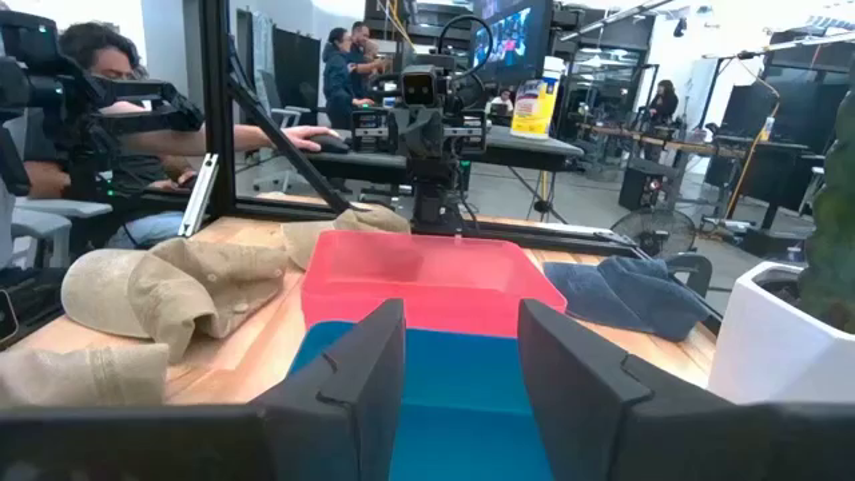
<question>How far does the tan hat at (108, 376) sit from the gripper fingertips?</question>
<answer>0.297 metres</answer>
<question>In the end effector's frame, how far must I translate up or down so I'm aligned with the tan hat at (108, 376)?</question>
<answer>0.130 metres down</answer>
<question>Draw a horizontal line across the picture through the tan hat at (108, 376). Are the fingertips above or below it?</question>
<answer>above</answer>
